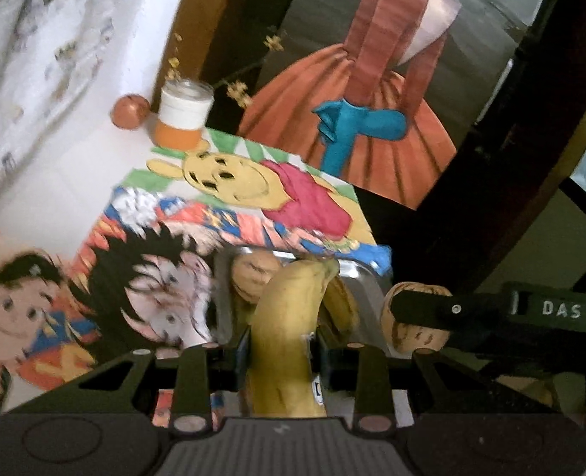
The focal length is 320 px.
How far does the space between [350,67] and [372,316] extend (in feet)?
1.999

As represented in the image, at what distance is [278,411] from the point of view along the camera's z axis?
4.15 inches

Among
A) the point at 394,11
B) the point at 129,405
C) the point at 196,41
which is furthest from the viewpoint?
the point at 394,11

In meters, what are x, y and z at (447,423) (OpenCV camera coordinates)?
(0.033, 0.039, 0.053)

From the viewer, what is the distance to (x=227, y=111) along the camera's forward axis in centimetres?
74.6

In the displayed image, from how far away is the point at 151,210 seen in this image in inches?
13.40

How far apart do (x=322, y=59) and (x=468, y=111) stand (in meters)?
0.436

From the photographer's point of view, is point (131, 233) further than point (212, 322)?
Yes

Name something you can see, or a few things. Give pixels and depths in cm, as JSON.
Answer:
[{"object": "metal tray", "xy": [365, 278], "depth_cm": 38.9}, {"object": "small red fruit", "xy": [130, 112], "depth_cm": 43.9}, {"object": "yellow banana", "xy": [286, 323], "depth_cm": 12.5}]

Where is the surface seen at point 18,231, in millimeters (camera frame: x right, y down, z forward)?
(-280, -12, 232)

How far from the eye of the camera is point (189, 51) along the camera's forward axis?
46.1 centimetres

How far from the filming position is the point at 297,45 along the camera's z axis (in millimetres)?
647

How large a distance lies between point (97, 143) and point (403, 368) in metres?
0.493

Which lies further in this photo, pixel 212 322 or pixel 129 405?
pixel 212 322

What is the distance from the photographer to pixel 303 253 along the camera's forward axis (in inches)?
14.41

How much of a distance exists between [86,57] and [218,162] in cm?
27.3

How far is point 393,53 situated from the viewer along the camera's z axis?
2.157 feet

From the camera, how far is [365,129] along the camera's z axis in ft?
2.586
